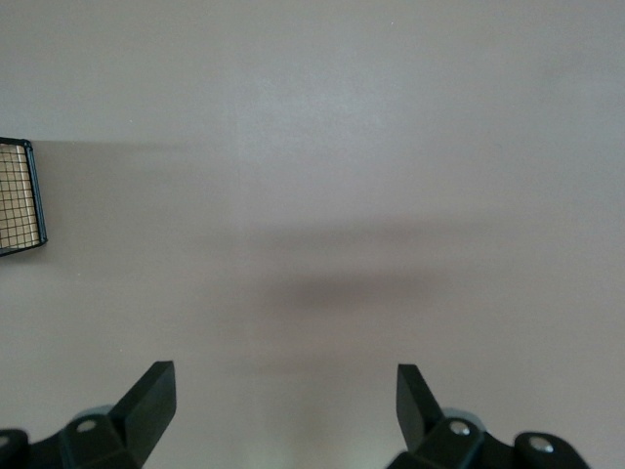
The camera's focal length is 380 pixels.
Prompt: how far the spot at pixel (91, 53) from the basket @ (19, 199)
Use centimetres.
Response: 23.6 cm.

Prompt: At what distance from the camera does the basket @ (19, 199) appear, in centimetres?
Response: 54.4 cm.

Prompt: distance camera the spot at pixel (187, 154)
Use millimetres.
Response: 551 mm.

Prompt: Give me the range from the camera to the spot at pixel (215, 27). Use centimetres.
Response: 51.8 cm.

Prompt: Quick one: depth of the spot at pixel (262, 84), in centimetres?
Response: 52.9 cm.

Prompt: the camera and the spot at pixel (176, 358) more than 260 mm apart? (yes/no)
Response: Yes.

